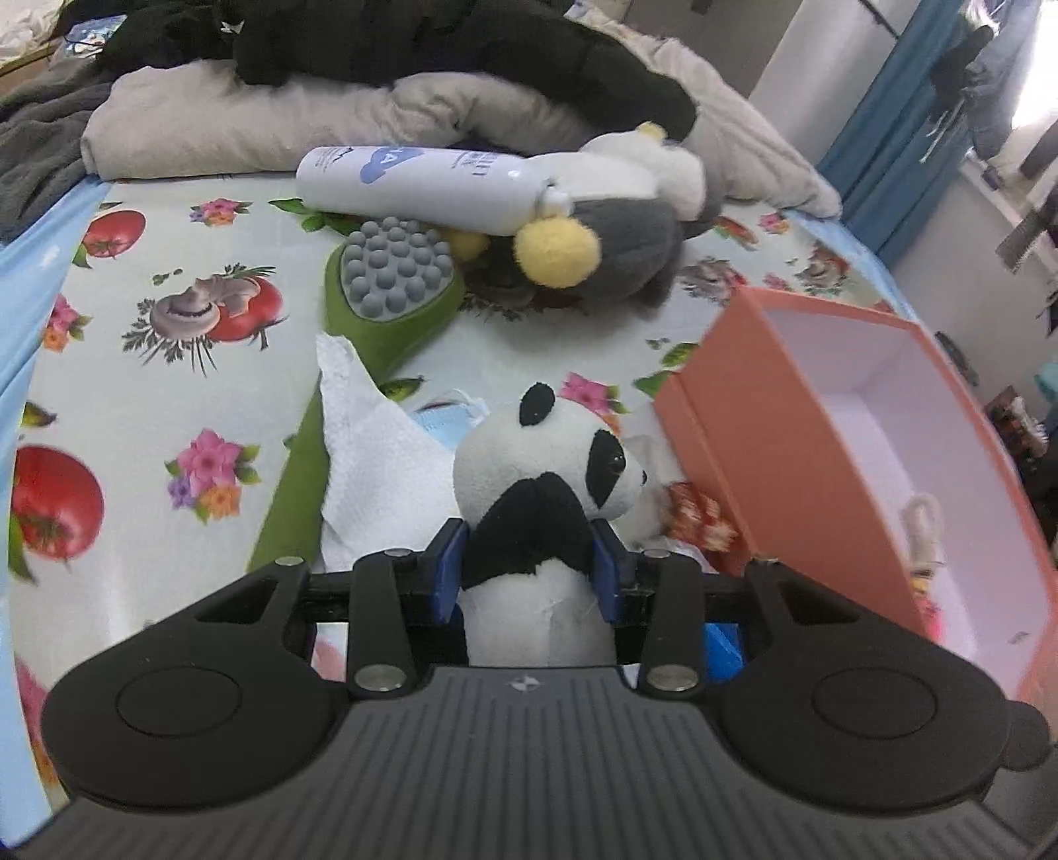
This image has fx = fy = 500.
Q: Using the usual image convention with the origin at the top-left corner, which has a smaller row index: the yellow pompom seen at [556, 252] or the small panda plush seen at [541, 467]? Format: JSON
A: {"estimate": "the yellow pompom"}
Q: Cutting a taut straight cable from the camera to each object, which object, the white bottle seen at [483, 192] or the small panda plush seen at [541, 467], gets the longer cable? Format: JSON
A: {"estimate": "the white bottle"}
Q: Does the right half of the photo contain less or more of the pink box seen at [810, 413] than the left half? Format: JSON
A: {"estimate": "more"}
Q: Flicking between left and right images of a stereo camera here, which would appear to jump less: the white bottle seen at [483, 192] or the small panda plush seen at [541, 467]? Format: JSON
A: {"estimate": "the white bottle"}
